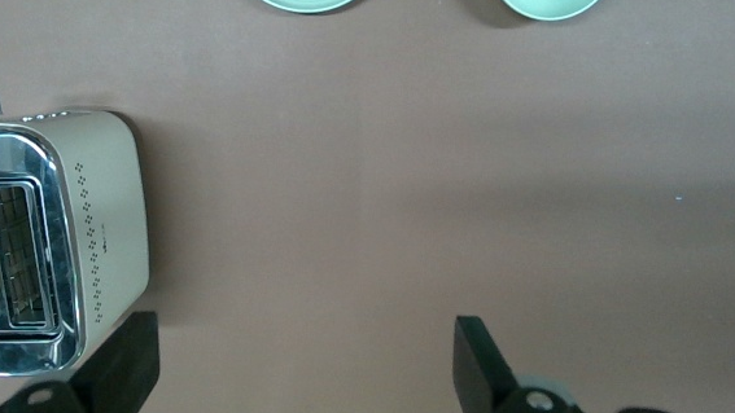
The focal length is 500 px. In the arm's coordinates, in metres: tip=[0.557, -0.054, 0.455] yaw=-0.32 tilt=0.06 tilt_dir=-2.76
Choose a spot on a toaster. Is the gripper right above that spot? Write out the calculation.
Toaster: at (51, 180)
Where the gripper would land: (348, 156)
Offset right in the image ~ -0.265 m
Offset up in the image ~ 0.005 m, after correcting for the viewing angle (in raw pixels, the point is below the landing spot)
Image right, in the arm's axes = (cos(yaw), sin(yaw)) = (cos(-0.32), sin(-0.32)) = (0.949, -0.315)
Image up, in the arm's axes = (-sin(yaw), cos(yaw)) = (0.315, 0.949)
Move = offset right * image right + offset up * image up = -0.265 * (0.949, -0.315) + 0.005 * (0.315, 0.949) = (-0.250, 0.088) m
New position = tip + move = (0.557, -0.054) + (-0.250, 0.088) = (0.307, 0.034) m
Distance to move = sqrt((-0.250)**2 + 0.088**2) = 0.265 m
Lined up (within 0.02 m)? 0.265 >= 0.02, so no
